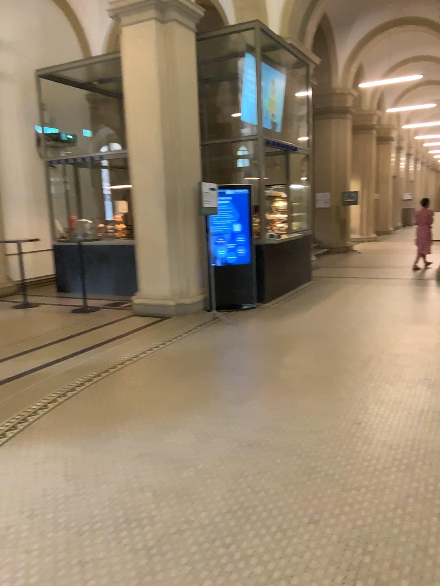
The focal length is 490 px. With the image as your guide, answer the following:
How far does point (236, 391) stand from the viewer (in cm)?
397

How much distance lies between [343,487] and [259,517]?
517mm

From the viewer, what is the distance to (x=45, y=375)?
446 cm

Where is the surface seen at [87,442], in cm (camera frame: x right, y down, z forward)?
(-87, 98, 319)

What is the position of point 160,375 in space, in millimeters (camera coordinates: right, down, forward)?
(-546, 760, 4406)

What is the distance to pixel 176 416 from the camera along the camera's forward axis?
139 inches

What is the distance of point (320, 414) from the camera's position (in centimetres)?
348

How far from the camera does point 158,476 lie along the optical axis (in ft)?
9.02

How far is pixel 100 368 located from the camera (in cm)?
462

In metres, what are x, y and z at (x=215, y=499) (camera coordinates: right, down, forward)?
(-0.03, 1.07, 2.51)

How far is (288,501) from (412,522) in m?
0.58

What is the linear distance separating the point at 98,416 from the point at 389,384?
7.55ft

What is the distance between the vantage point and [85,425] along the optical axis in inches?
135

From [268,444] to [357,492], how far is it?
27.3 inches

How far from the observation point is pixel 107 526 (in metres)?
2.33

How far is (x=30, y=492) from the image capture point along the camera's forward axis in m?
2.64
